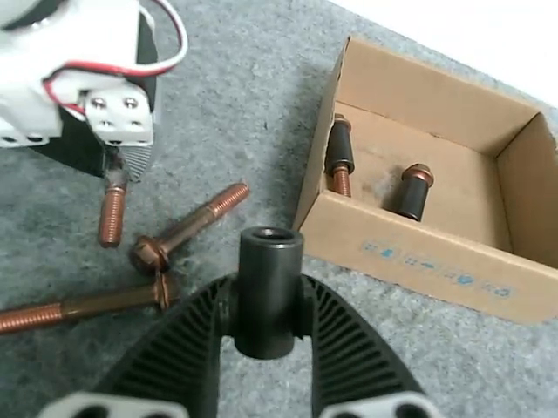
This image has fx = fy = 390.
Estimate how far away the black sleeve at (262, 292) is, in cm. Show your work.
True size: about 1.8 cm
Endpoints: (238, 291), (299, 294)
Size in the image = sqrt((299 - 238)^2 + (294 - 291)^2) = 61 px
Depth = focal length * true size / size in the image = 390 * 1.8 / 61 = 11.5 cm
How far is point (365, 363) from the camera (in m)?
0.088
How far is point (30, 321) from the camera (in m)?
0.156
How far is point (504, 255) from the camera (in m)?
0.186
